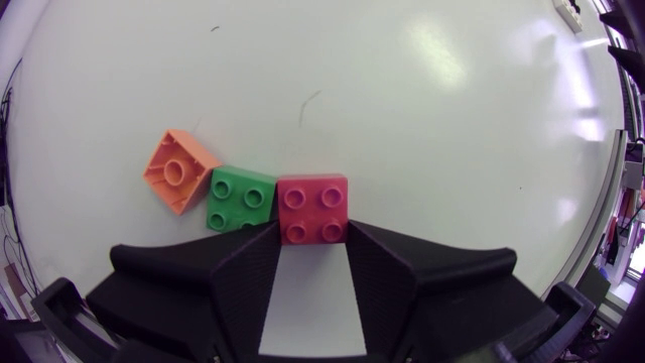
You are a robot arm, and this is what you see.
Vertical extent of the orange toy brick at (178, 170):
2.4cm
